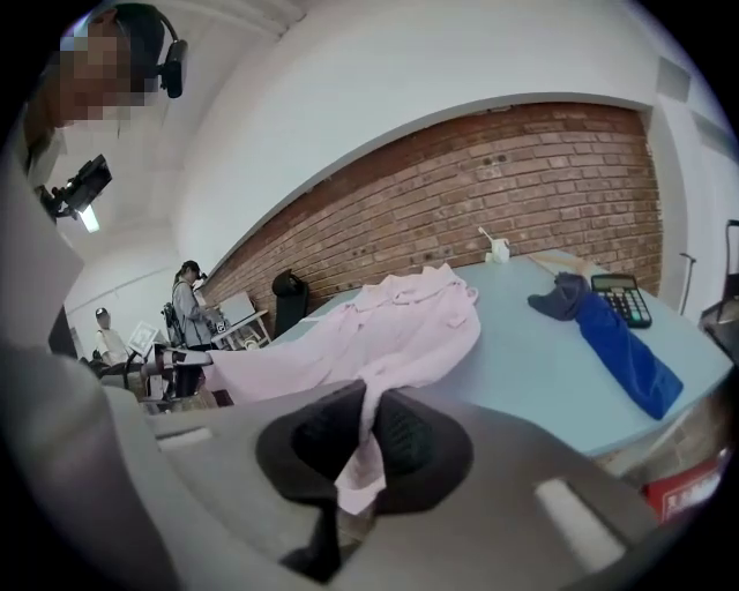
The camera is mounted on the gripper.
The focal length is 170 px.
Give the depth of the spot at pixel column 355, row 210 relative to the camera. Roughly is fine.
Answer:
About 35 inches.
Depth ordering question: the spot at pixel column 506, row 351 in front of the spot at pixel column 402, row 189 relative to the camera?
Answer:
Yes.
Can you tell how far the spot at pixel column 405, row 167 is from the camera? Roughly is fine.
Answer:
About 28 inches.
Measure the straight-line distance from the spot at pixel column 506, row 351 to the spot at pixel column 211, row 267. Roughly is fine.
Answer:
About 106 inches.
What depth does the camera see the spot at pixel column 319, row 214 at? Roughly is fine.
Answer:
About 39 inches.
